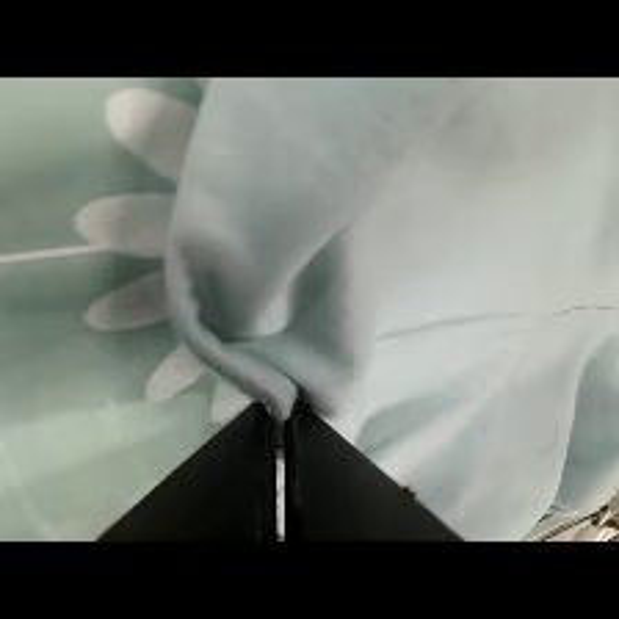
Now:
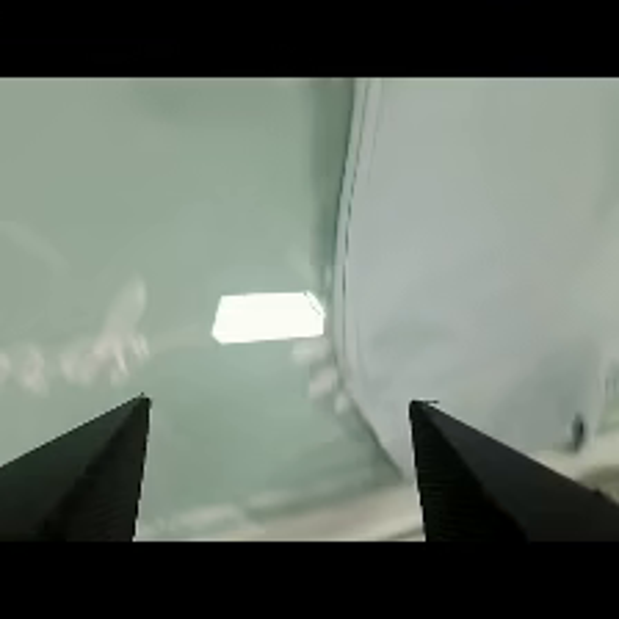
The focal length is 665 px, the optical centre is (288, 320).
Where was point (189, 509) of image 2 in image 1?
out of view
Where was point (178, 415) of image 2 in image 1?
out of view
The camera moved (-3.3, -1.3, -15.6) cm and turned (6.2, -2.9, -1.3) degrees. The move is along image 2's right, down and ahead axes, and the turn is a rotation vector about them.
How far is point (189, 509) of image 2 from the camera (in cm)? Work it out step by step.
Match in image 1: out of view, so can't triangulate
Depth by eye ≈ 30.9 cm
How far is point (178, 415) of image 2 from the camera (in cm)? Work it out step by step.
Match in image 1: out of view, so can't triangulate
Depth by eye ≈ 27.6 cm
